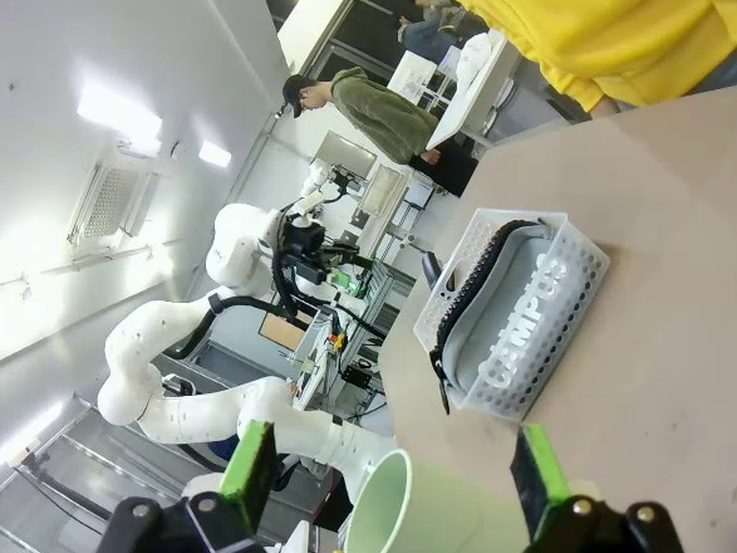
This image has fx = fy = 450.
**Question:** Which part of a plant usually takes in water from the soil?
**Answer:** The roots

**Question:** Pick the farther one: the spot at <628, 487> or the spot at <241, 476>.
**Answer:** The spot at <628, 487>.

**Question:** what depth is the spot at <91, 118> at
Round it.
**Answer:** ~208 cm.

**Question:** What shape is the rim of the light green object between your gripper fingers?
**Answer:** Its rim is round.

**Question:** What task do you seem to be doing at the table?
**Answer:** Picking up or placing a cup

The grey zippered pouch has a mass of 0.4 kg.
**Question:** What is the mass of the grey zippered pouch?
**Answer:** The grey zippered pouch has a mass of 0.4 kg.

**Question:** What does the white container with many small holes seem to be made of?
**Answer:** Plastic

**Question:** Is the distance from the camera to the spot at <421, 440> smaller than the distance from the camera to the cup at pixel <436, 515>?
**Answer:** No.

